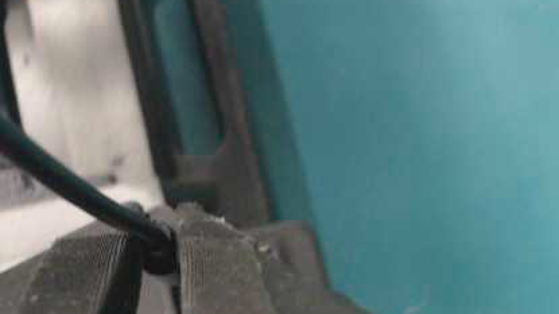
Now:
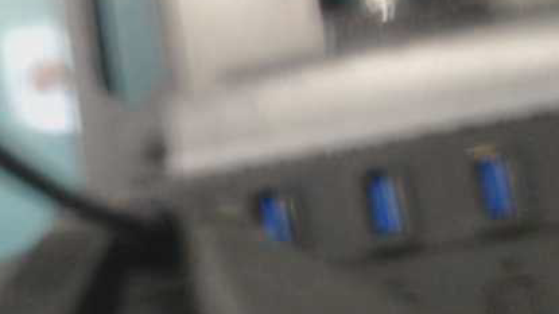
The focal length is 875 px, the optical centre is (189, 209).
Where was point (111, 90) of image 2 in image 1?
out of view
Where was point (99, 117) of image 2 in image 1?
out of view
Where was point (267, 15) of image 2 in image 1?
out of view
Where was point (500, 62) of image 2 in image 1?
[25, 231]
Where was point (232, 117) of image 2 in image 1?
out of view
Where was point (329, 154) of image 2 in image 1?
out of view
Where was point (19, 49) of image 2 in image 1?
out of view
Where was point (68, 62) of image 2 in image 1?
out of view
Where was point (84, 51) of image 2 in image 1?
out of view
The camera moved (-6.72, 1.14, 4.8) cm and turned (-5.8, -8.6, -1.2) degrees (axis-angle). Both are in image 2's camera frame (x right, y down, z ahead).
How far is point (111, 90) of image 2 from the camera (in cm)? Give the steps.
Match in image 1: out of view, so can't triangulate
Estimated depth ≈ 22.9 cm
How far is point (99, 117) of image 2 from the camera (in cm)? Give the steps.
Match in image 1: out of view, so can't triangulate
Estimated depth ≈ 22.4 cm
